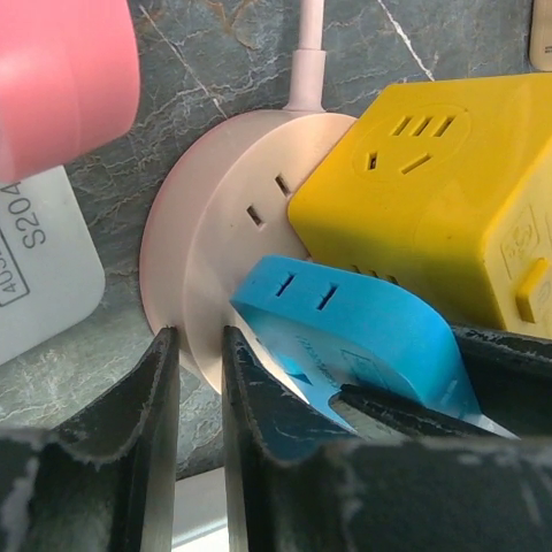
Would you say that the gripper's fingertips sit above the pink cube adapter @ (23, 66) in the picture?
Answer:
No
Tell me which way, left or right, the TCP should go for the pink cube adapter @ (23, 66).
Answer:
Left
